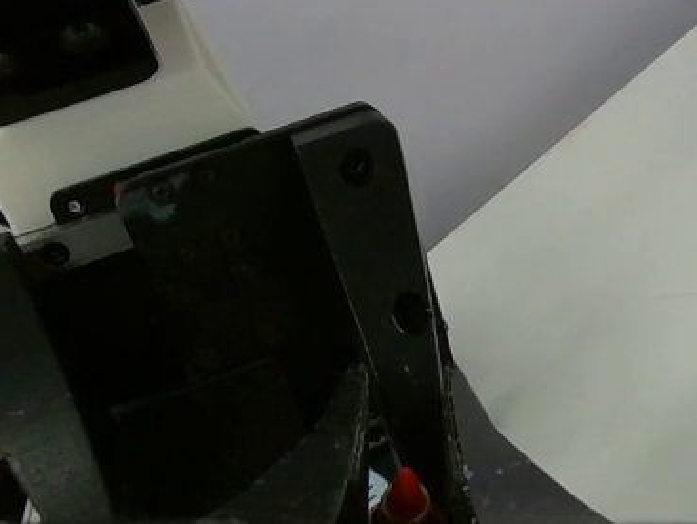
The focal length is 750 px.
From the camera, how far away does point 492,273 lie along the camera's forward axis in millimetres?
663

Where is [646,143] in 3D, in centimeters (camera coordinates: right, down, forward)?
(26.2, -10.4, 63.4)

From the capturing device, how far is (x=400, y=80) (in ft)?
2.408

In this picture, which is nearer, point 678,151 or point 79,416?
point 79,416

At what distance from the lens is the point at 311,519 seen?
0.078 m

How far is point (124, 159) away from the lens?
169 mm

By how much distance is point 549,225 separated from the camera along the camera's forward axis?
0.652 m

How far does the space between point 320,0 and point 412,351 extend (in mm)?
592

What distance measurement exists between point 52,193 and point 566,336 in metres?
0.450

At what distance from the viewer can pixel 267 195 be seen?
0.163 metres

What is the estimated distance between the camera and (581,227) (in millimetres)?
620

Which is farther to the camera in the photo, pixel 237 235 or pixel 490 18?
pixel 490 18

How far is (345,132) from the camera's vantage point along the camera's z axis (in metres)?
0.151

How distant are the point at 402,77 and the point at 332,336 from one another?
59.3 centimetres

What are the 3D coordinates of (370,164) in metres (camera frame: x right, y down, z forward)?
(0.005, -0.020, 0.155)

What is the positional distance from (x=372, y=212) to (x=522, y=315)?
0.468 m

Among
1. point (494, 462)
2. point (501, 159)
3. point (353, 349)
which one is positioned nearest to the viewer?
point (494, 462)

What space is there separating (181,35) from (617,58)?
0.701m

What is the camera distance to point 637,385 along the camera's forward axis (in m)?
0.475

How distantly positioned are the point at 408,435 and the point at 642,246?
46.0cm

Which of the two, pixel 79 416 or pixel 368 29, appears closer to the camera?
pixel 79 416

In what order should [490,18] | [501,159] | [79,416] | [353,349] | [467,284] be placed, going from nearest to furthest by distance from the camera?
[79,416], [353,349], [467,284], [490,18], [501,159]

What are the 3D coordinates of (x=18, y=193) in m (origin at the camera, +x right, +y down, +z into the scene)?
(-0.071, -0.015, 0.168)
